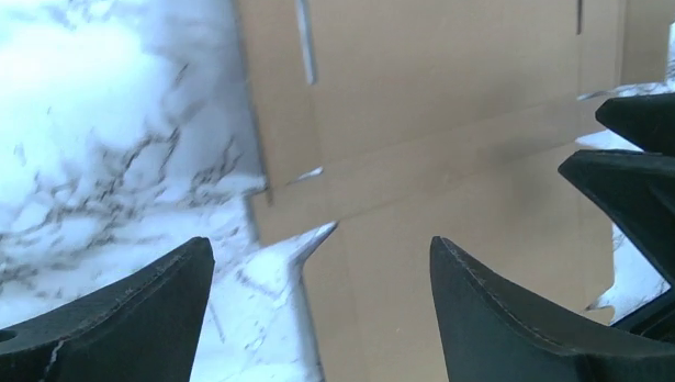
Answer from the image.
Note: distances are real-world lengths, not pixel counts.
**Question:** need distance pixel [593, 215] to pixel [248, 187]
A rough figure will do.
**Answer:** Measured point to point, pixel [593, 215] and pixel [248, 187] are 0.27 m apart.

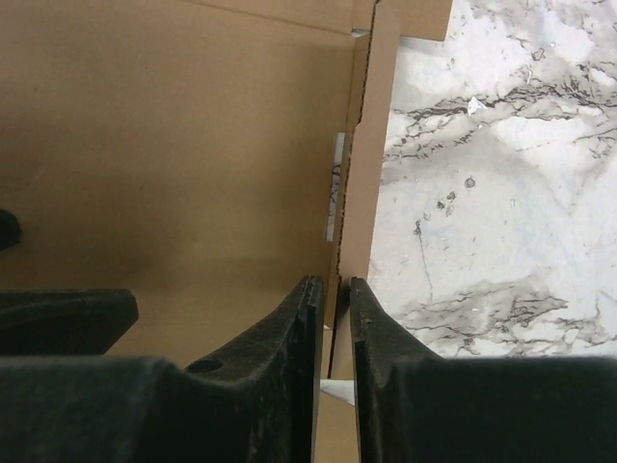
**Question:** need distance pixel [10, 217] to pixel [457, 110]
A rough figure will do.
**Answer:** Measured point to point, pixel [10, 217] and pixel [457, 110] are 0.19 m apart.

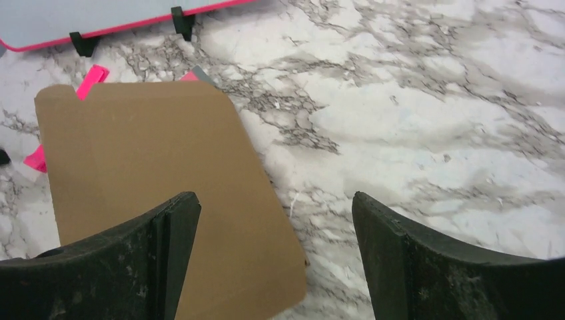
**Question:** need distance pixel [500, 211] to pixel [333, 103]
A rough figure will do.
**Answer:** Measured point to point, pixel [500, 211] and pixel [333, 103] are 0.19 m apart.

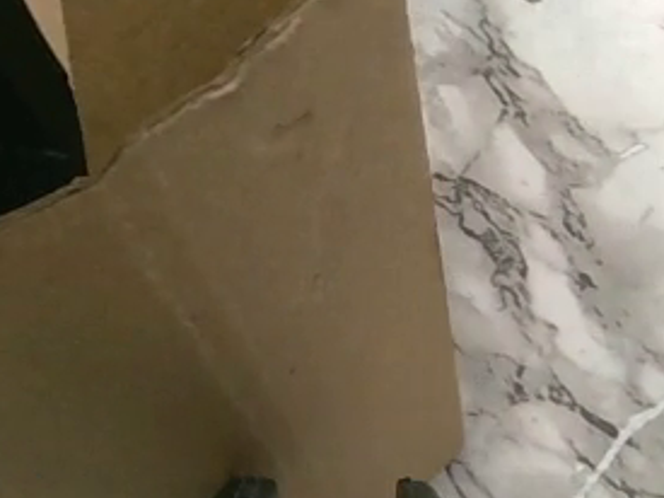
**Question:** need distance pixel [44, 269] to pixel [286, 274]
A rough figure will do.
**Answer:** Measured point to point, pixel [44, 269] and pixel [286, 274] are 0.03 m apart.

